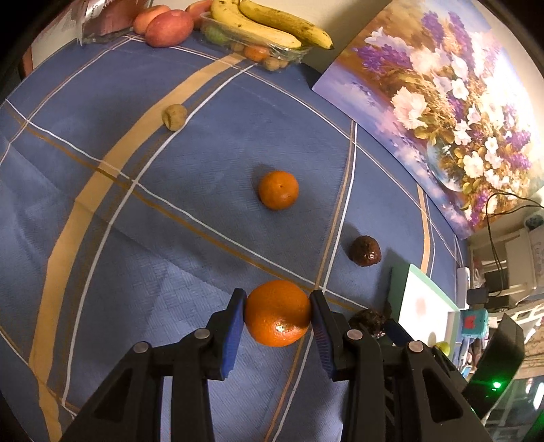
- the blue plaid tablecloth at (169, 258) depth estimate: 5.7 in
- the round orange tangerine at (277, 312) depth estimate: 3.9 in
- the point at (316, 398) depth estimate: 6.5 in
